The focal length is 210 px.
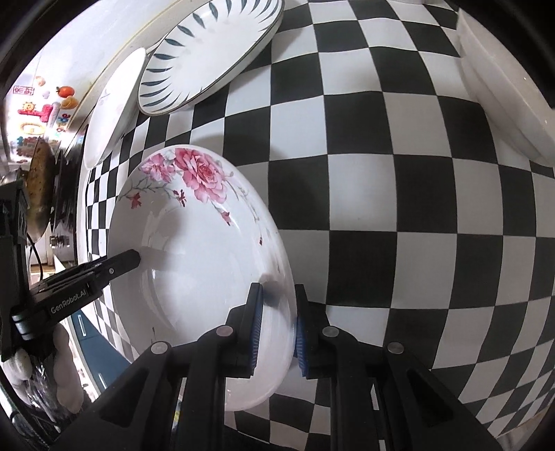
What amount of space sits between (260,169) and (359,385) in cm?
13.0

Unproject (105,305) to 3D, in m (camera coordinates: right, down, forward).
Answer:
(-0.296, 0.121, 0.267)

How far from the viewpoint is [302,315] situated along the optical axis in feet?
0.291

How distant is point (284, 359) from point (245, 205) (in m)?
0.086

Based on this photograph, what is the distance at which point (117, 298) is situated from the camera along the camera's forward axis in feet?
0.564

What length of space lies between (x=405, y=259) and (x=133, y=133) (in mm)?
312

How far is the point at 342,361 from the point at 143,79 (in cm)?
31.2

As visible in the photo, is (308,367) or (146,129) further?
(146,129)

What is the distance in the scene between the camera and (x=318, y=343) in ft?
0.238

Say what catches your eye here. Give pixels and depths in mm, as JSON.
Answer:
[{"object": "rose-patterned plate", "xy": [194, 243], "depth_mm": 155}]

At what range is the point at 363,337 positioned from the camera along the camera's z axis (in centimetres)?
11.5

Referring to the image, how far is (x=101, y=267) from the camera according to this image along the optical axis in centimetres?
14.3

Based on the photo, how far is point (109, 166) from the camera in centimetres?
23.8

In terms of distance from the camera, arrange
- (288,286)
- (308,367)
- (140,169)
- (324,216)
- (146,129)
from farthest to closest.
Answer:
1. (146,129)
2. (140,169)
3. (324,216)
4. (288,286)
5. (308,367)

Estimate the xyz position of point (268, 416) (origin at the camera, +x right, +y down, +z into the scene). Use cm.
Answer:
(-0.8, 16.7, 14.5)

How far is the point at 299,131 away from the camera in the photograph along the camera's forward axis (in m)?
0.125

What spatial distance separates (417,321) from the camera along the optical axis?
101mm

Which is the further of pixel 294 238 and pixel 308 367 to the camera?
pixel 294 238
